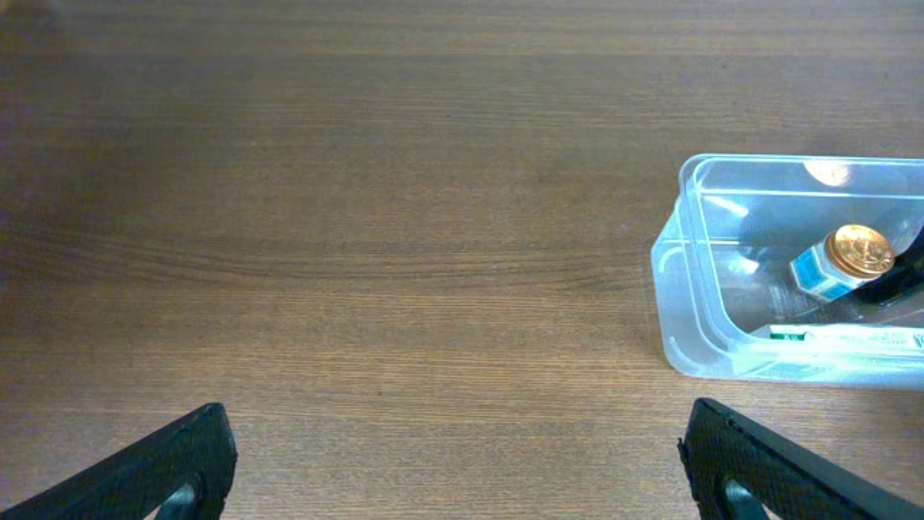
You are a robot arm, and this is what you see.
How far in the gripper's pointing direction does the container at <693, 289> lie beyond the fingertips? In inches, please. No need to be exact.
Close to 7 inches.
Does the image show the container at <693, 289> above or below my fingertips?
In the image, the container at <693, 289> is above the fingertips.
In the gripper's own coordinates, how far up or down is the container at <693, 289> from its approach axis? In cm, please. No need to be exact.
Go 7 centimetres down.
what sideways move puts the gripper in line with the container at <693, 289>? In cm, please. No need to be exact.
Should be 14 centimetres right.
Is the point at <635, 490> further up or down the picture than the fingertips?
The point at <635, 490> is further down in the picture.
